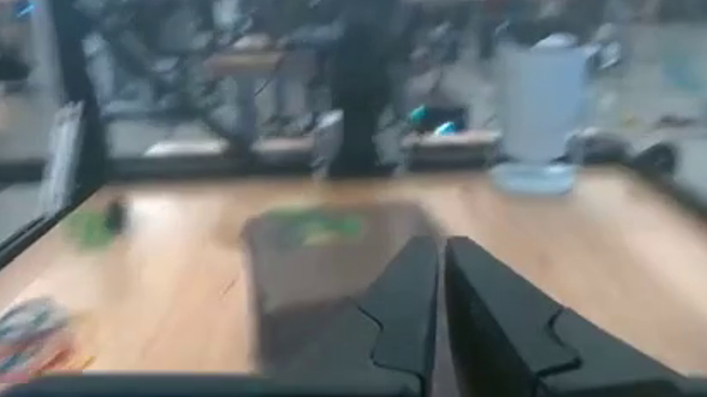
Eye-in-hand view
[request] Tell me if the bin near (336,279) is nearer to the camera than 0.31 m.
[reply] No.
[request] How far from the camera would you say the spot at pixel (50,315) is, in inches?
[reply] Maybe 18.5 in.
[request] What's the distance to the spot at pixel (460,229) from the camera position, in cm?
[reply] Looks like 59.3 cm.
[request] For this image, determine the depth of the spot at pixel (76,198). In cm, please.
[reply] I'd say 71.7 cm.
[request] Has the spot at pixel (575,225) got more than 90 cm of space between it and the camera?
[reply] No.
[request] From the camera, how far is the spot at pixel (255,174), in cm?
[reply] Roughly 77.4 cm.
